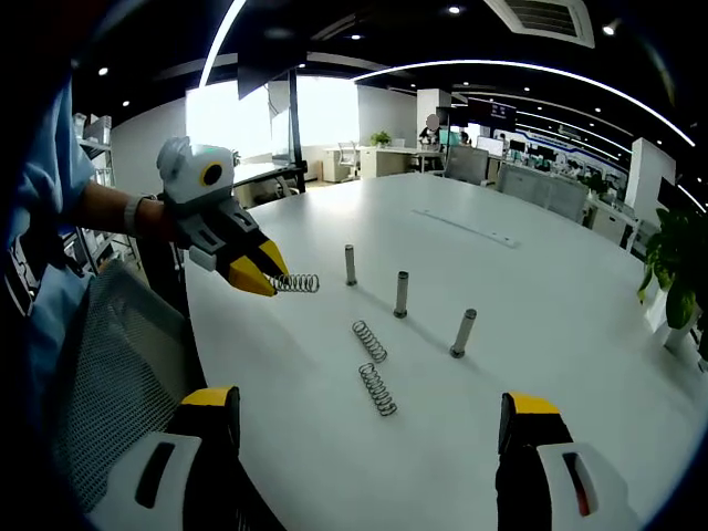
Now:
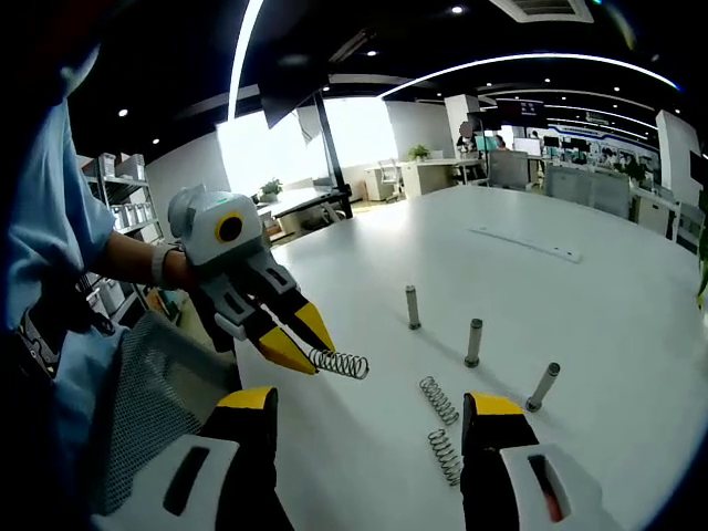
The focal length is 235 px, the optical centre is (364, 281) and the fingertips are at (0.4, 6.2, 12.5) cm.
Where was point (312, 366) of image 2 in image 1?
[271, 288]
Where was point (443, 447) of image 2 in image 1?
[371, 378]
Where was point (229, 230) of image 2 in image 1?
[211, 176]
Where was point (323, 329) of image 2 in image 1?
[281, 260]
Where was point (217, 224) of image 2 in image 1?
[203, 169]
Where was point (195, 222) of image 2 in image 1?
[182, 167]
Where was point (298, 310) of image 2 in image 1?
[261, 244]
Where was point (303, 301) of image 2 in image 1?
[265, 238]
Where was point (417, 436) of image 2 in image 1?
[349, 368]
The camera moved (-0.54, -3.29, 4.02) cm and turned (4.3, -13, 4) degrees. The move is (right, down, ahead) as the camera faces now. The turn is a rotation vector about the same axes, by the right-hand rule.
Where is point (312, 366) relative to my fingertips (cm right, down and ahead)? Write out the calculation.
Same point in image 1: (271, 288)
Lens distortion: too large to triangulate
Depth by eye ~ 16.4 cm
Right of the camera ~ -3.9 cm
Down from the camera ~ 6.3 cm
Offset = (right, down, depth) - fingertips = (-3.9, 6.3, 16.4) - (0.4, 6.2, 12.5) = (-4.3, 0.1, 3.9) cm
Would closing now pinch that exact spot? no
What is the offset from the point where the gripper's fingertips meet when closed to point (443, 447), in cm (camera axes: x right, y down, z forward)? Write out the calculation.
Same point in image 1: (371, 378)
Lens distortion: too large to triangulate
Depth by eye ~ 14.7 cm
Right of the camera ~ 6.3 cm
Down from the camera ~ 13.4 cm
Offset = (right, down, depth) - fingertips = (6.3, 13.4, 14.7) - (0.4, 6.2, 12.5) = (5.9, 7.2, 2.2) cm
Would closing now pinch that exact spot? no
